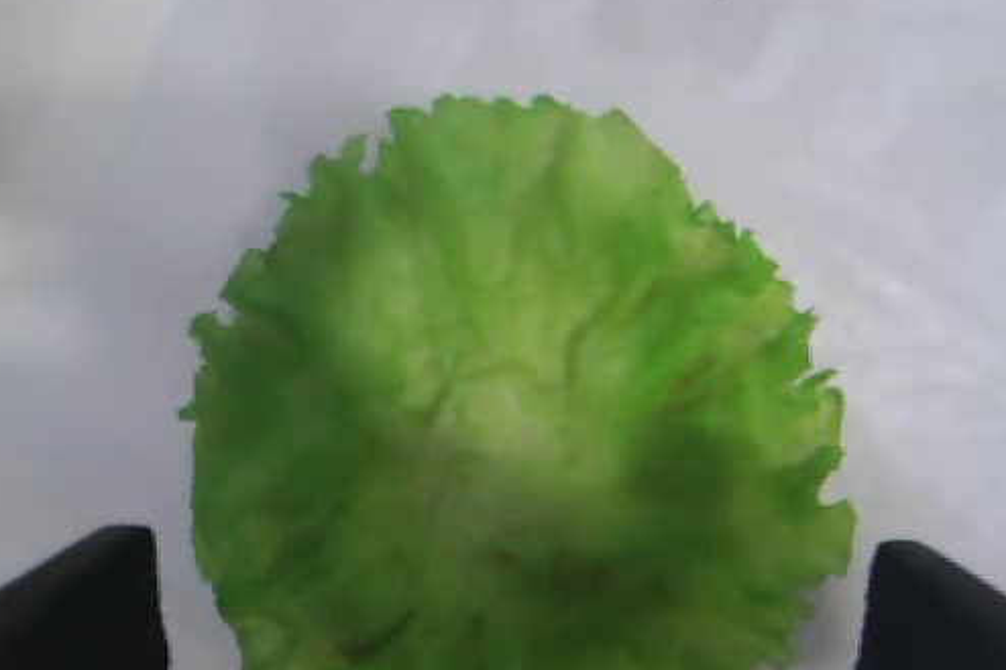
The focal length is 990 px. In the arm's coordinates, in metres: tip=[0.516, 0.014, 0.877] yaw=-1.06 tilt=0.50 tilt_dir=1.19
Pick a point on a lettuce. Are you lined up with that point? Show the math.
Lettuce: at (516, 436)
Going straight down, the gripper lands at: (606, 536)
Offset right in the image ≈ -0.016 m
Offset up in the image ≈ 0.016 m
Image right, in the arm's axes = (cos(yaw), sin(yaw)) = (cos(-1.06), sin(-1.06)) = (0.489, -0.872)
Image up, in the arm's axes = (-sin(yaw), cos(yaw)) = (0.872, 0.489)
Move = offset right * image right + offset up * image up = -0.016 * (0.489, -0.872) + 0.016 * (0.872, 0.489) = (0.006, 0.022) m
New position = tip + move = (0.516, 0.014) + (0.006, 0.022) = (0.522, 0.036) m
Distance to move = sqrt(0.006^2 + 0.022^2) = 0.023 m
Lined up (within 0.02 m)? 0.023 >= 0.02, so no
